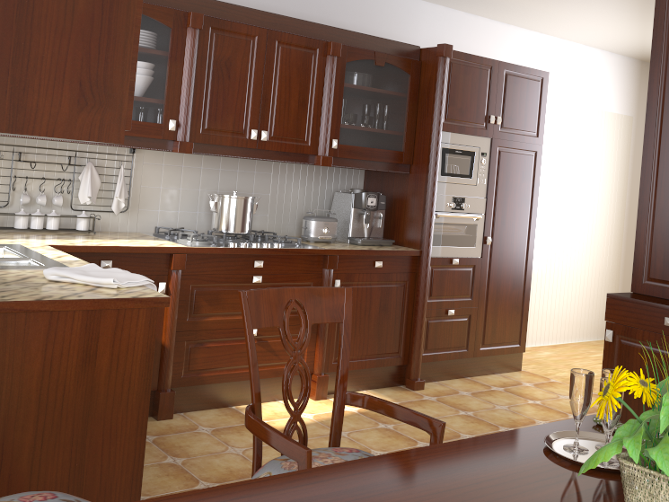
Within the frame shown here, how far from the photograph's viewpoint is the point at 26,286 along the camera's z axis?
239 cm

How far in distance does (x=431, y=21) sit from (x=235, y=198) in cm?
210

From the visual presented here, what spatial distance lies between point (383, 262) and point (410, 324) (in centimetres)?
44

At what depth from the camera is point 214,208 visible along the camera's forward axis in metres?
4.20

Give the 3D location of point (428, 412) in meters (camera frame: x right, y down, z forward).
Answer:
(0.50, 0.85, 4.33)

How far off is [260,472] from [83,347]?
0.75 meters

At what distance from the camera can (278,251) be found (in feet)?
13.4

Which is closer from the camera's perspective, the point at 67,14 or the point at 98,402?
the point at 67,14

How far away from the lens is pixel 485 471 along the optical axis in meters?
1.37

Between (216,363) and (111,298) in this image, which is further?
(216,363)

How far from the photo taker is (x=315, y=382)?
14.3 feet

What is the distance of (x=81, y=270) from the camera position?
2.53 m

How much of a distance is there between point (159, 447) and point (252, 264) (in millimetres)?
1004

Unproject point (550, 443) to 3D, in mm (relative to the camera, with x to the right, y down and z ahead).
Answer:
(406, 359, 1540)

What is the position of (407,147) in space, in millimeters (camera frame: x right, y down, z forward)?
(437, -619, 4725)

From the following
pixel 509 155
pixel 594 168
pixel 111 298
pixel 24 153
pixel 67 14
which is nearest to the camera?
pixel 67 14

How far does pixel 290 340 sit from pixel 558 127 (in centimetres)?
485

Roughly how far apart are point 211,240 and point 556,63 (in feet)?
11.4

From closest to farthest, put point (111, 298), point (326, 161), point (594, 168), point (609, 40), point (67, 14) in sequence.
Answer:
point (67, 14) → point (111, 298) → point (326, 161) → point (609, 40) → point (594, 168)

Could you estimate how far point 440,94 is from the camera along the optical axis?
4.58m

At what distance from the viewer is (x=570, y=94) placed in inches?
248

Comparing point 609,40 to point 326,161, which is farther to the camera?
point 609,40

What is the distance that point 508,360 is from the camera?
5369 millimetres
